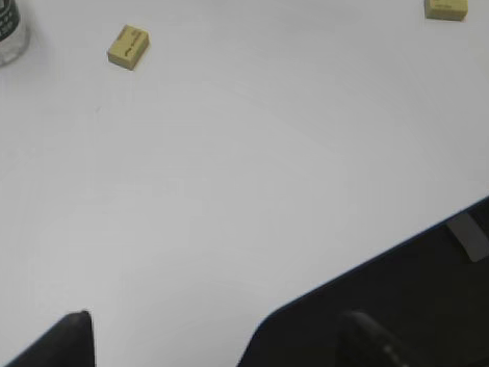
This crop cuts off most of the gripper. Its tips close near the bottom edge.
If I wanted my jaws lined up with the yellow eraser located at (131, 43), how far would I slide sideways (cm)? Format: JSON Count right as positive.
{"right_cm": -6.0}

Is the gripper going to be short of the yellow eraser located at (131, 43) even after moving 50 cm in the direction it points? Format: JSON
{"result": false}

